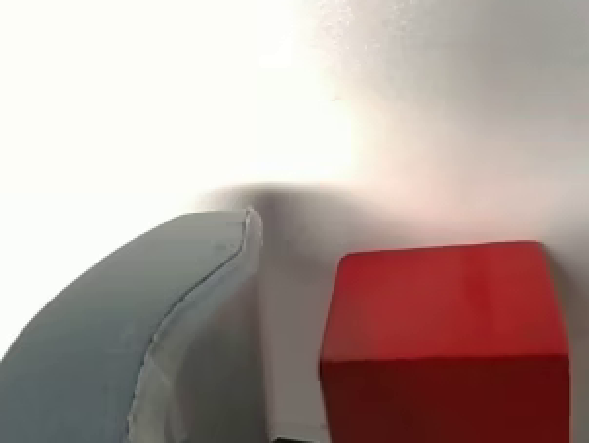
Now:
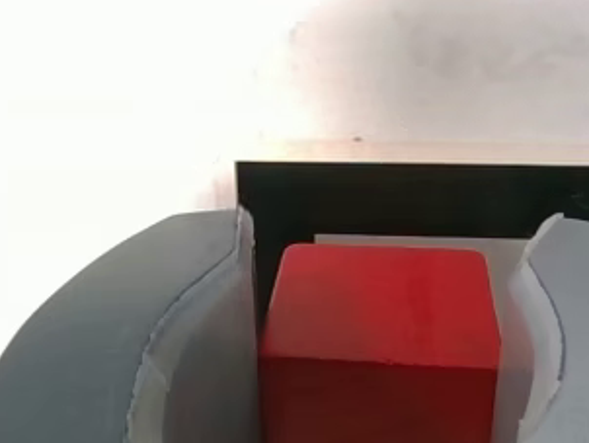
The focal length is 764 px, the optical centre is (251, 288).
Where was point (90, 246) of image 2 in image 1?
out of view
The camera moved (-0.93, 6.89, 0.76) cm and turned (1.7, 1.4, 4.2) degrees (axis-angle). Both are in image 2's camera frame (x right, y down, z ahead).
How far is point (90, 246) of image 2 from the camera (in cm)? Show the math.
Same point in image 1: out of view, so can't triangulate
Depth ≈ 19.7 cm
